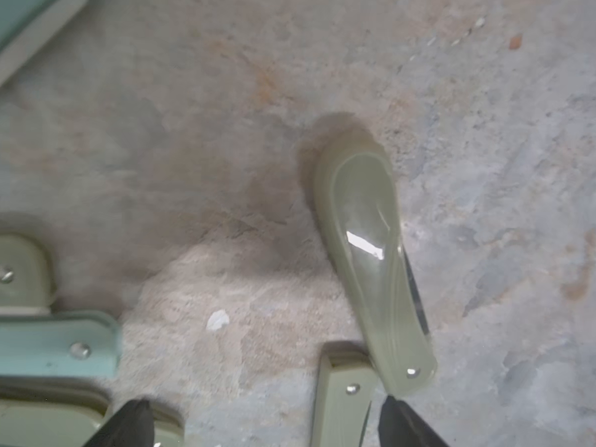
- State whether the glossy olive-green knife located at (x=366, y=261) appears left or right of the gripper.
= right
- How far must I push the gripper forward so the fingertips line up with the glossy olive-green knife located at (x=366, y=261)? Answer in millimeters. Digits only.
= 27
